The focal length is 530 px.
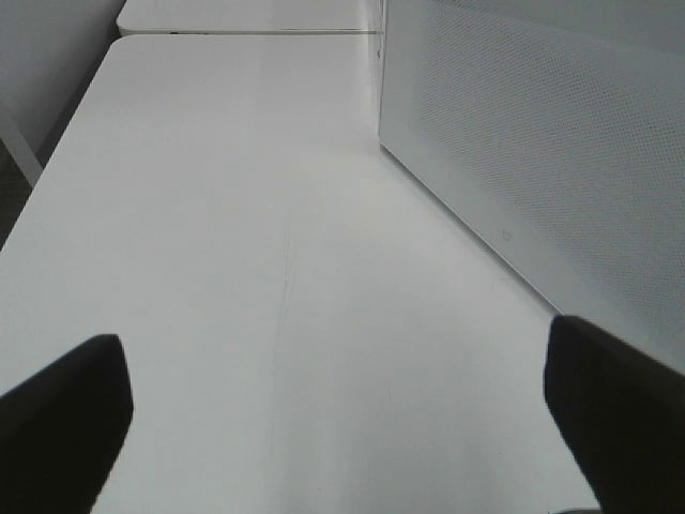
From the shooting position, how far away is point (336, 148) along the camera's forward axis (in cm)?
55.1

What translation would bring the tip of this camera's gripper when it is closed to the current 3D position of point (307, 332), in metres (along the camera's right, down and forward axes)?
(-0.026, 0.045, 0.291)

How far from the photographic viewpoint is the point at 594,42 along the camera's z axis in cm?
29.0

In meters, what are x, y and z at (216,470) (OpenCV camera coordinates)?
(-0.081, 0.155, 0.347)

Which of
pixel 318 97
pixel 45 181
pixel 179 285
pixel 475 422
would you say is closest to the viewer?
pixel 475 422

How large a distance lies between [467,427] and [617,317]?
0.409ft

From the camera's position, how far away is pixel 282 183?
0.520 m

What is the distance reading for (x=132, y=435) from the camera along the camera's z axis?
0.364 meters

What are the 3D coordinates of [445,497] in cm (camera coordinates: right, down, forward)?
(6.6, 16.5, 33.4)

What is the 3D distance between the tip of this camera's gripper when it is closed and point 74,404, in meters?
0.054

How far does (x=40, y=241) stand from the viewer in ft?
1.570

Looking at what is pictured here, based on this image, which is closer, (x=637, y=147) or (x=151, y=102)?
(x=637, y=147)

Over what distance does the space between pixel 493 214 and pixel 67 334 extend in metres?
0.350

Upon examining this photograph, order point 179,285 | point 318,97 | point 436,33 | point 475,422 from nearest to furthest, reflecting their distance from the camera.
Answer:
point 475,422, point 436,33, point 179,285, point 318,97

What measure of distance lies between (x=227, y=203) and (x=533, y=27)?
0.305 meters

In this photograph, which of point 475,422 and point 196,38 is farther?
point 196,38

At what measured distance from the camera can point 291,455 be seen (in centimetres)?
35.2

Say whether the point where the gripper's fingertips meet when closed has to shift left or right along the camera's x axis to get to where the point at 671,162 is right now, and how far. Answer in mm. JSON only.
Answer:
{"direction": "right", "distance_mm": 172}

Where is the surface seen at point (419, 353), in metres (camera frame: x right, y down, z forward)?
(0.059, 0.090, 0.398)

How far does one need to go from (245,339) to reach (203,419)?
0.212 feet

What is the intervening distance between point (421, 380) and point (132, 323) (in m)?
0.229

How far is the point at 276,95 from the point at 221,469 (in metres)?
0.411

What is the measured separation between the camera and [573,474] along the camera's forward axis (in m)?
0.341

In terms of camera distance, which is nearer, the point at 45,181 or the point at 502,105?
the point at 502,105

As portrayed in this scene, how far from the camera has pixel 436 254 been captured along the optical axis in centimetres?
45.7

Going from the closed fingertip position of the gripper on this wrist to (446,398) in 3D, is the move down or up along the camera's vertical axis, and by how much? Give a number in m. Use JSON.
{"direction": "down", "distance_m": 0.085}

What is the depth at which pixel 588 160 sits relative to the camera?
1.063 feet
